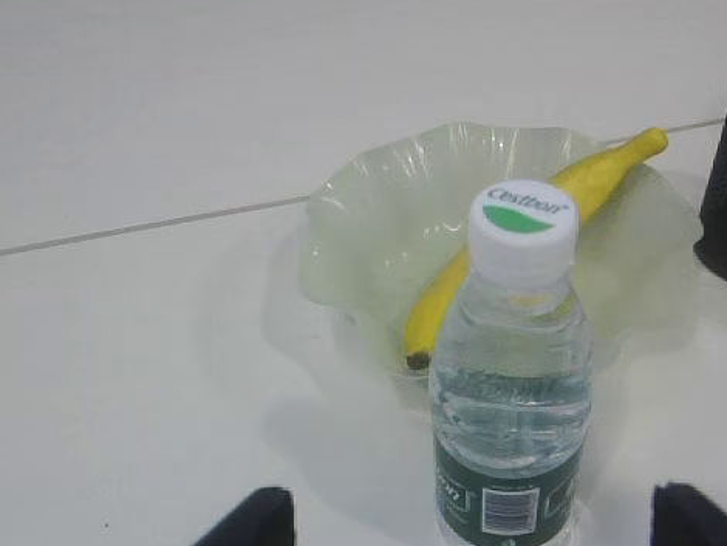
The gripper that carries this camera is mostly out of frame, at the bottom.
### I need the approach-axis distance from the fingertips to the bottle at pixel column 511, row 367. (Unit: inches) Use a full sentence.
Looking down the gripper's axis, the fingertips are behind the bottle at pixel column 511, row 367 by 4.8in.

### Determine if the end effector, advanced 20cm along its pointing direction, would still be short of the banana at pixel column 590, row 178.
Yes.

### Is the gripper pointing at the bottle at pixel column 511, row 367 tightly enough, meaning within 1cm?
No.

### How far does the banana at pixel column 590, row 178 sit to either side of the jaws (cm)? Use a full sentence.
The sideways correction needed to align the end effector with the banana at pixel column 590, row 178 is 7.1cm to the right.

